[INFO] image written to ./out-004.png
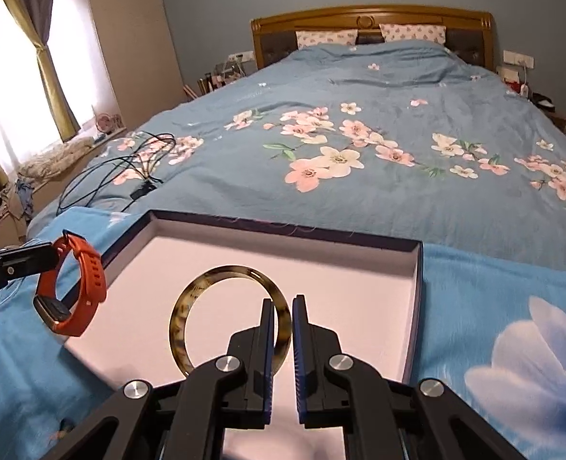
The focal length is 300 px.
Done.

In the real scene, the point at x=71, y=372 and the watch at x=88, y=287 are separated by 13.9cm, point to point.
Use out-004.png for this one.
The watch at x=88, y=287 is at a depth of 13.8cm.
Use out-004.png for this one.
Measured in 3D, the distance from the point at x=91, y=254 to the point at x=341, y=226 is 33.2cm.
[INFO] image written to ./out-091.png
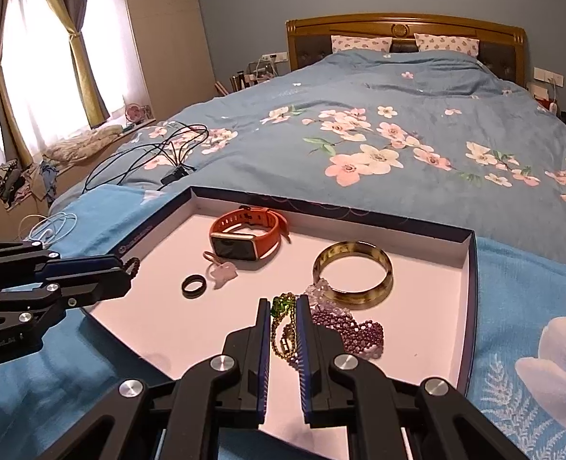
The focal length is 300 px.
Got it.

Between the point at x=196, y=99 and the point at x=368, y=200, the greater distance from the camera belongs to the point at x=196, y=99.
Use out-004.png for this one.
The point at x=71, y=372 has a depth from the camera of 19.4cm.
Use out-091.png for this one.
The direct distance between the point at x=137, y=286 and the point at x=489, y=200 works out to 50.7cm.
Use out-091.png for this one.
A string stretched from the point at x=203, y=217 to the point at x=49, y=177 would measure 201.1cm.
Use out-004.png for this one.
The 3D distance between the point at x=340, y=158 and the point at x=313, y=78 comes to 81.7cm.
